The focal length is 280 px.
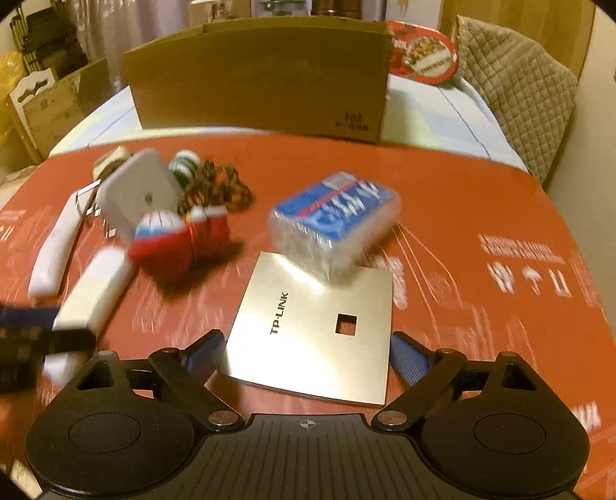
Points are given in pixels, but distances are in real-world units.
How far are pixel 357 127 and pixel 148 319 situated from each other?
0.272 metres

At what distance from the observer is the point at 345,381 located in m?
0.125

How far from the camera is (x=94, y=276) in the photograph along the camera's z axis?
0.543ft

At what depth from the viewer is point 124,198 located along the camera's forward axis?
0.555 ft

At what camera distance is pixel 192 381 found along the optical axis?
2.87 inches

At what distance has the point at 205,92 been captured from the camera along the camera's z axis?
28.1 centimetres

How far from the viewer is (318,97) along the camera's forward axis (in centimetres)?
26.7

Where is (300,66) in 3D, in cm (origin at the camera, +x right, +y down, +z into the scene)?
(-0.7, -20.2, 24.0)

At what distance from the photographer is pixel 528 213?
237mm

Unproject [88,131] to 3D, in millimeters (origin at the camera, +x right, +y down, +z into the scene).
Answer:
(-398, -246, 367)

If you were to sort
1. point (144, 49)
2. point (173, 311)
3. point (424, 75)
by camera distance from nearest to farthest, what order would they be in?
point (173, 311)
point (144, 49)
point (424, 75)

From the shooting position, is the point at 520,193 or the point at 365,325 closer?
the point at 365,325

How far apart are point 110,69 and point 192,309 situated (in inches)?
77.47

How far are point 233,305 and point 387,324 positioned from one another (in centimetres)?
9.3

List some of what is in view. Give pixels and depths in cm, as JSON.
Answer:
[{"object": "red bench", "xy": [481, 192], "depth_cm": 25.3}, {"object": "flat TP-LINK plate", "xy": [312, 327], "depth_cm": 14.1}]

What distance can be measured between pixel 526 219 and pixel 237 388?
30.0 cm

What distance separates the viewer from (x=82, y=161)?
304mm

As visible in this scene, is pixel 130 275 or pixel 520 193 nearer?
pixel 130 275
